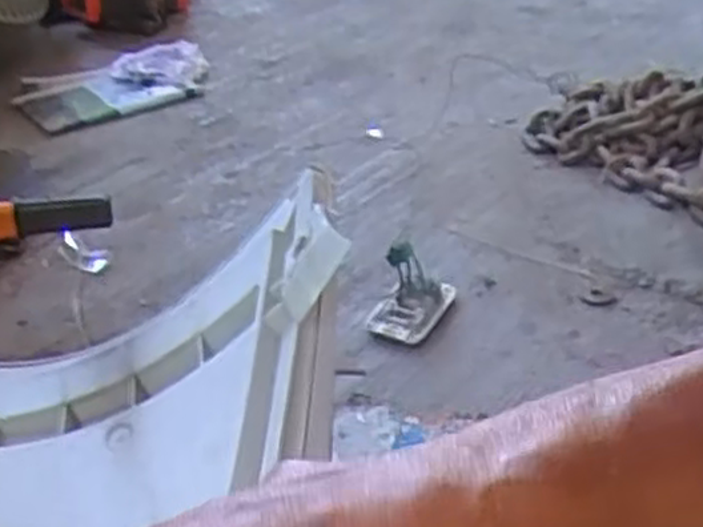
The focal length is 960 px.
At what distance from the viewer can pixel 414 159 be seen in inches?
50.60

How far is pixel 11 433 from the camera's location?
0.694m

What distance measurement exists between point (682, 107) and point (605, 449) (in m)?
0.940

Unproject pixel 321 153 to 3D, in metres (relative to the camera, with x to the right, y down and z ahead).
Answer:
(-0.041, -0.151, 1.315)

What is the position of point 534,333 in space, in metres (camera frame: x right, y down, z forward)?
(0.185, 0.071, 0.984)

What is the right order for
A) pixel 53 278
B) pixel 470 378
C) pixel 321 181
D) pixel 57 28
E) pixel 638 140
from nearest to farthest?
pixel 321 181, pixel 470 378, pixel 53 278, pixel 638 140, pixel 57 28

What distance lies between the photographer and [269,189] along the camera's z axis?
1236mm

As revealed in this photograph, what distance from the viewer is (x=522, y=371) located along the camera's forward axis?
3.133 ft

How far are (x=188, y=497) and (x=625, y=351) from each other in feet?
1.733

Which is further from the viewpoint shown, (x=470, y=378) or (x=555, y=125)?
(x=555, y=125)

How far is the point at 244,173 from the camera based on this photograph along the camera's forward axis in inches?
50.32

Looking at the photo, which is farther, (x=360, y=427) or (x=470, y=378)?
(x=470, y=378)

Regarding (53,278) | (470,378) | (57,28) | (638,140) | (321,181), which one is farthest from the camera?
(57,28)

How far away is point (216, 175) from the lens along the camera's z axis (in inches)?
49.86

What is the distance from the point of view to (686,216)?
3.515 feet

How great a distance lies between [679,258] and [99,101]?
0.840 meters

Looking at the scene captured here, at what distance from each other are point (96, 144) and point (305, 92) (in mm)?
330

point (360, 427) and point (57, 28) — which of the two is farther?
point (57, 28)

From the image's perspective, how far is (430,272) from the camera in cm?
108.2

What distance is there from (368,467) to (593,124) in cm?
99.5

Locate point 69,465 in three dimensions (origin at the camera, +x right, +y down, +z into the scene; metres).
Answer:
(-0.196, 0.140, 0.655)

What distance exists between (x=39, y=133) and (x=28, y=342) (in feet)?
1.487

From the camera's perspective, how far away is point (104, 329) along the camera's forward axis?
1.013m
